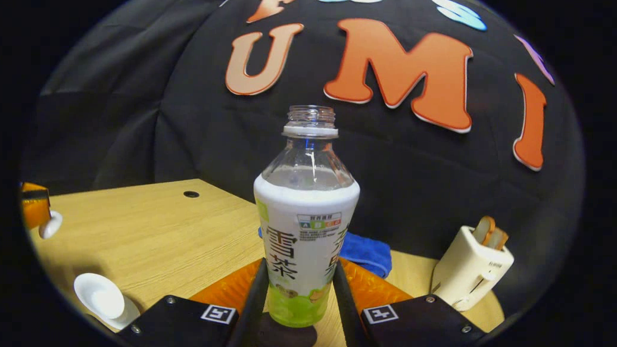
sensor-to-point 239,70 distance	50.3 centimeters
camera range to point 178,227	34.3 centimeters
point 375,73 camera depth	36.4 centimeters
